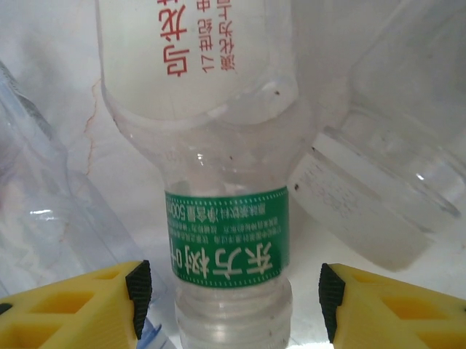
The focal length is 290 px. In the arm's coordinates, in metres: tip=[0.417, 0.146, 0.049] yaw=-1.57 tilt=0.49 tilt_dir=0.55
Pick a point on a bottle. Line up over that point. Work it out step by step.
Bottle: at (227, 240)
Spot straight below the gripper: (235, 276)
Error right in the image ≈ 0.001 m
Error up in the image ≈ 0.016 m
Image right, in the arm's axes = (cos(yaw), sin(yaw)) = (cos(-1.57), sin(-1.57)) = (0.001, -1.000)
Image up, in the arm's axes = (-sin(yaw), cos(yaw)) = (1.000, 0.001)
Move = error right × image right + error up × image up = 0.001 × (0.001, -1.000) + 0.016 × (1.000, 0.001) = (0.016, -0.001) m
Target = tip + move = (0.417, 0.146) + (0.016, -0.001) = (0.433, 0.145) m
Length of the move = √(0.016² + (-0.001)²) = 0.016 m
Lined up before the move (within 0.02 m)? 0.016 < 0.02, so yes
